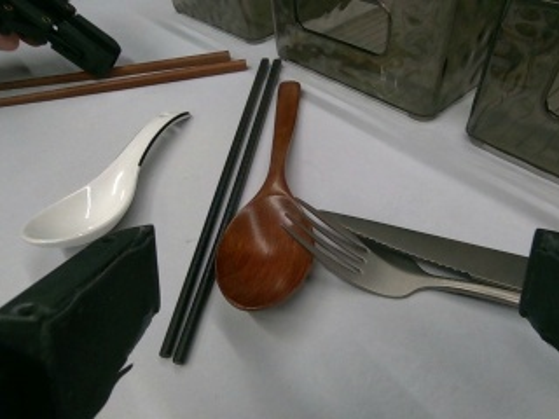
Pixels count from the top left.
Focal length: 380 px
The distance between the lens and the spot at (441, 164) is 0.202 meters.
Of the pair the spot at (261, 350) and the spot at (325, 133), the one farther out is the spot at (325, 133).
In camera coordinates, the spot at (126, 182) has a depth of 0.209 meters.
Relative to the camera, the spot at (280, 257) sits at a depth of 0.157 meters.
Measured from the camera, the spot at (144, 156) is 0.224 meters away.
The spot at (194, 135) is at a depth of 0.251 meters.
